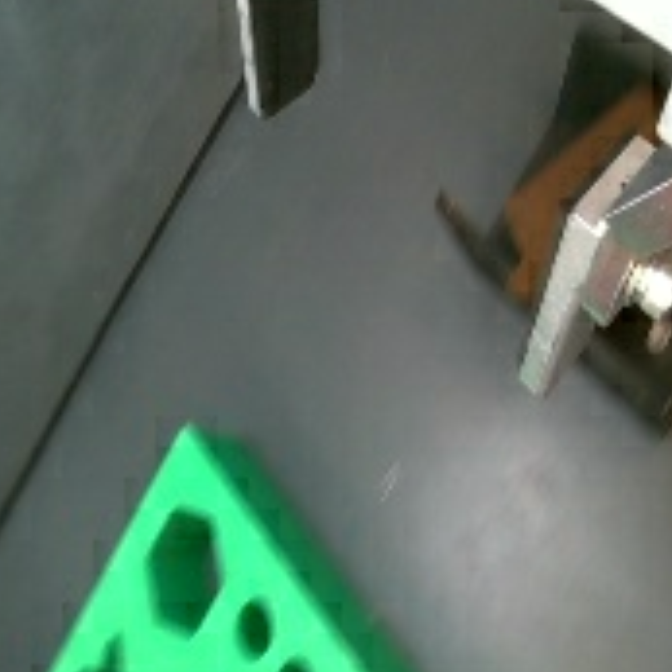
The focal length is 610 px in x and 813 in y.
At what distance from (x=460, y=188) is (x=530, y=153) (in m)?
0.04

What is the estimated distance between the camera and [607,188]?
0.10 meters

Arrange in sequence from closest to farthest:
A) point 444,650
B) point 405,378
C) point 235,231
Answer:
1. point 444,650
2. point 405,378
3. point 235,231

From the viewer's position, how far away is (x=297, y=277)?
0.40 m

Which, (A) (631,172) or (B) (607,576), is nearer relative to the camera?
(A) (631,172)

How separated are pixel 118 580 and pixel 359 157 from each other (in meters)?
0.24

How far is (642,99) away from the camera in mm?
282

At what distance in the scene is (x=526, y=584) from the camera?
30.5 centimetres

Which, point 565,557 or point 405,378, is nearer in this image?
point 565,557

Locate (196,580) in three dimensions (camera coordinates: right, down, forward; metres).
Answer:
(-0.086, 0.113, 0.380)

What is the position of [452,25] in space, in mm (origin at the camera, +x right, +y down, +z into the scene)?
(74, -148, 380)

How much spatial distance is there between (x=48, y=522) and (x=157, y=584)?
0.16 metres

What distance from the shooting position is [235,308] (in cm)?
41.8

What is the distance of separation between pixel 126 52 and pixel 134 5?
24 mm

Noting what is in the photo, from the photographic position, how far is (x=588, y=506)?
0.977 feet

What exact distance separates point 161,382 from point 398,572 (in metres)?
0.20

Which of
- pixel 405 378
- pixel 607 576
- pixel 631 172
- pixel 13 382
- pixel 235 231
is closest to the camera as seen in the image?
pixel 631 172

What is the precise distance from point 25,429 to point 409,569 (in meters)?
0.31

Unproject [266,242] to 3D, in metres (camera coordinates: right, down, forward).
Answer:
(-0.047, -0.048, 0.416)

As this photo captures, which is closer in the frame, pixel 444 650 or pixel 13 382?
pixel 444 650

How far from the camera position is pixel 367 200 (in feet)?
1.27

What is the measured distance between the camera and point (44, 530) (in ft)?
1.52

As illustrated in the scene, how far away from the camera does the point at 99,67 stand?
0.42 meters
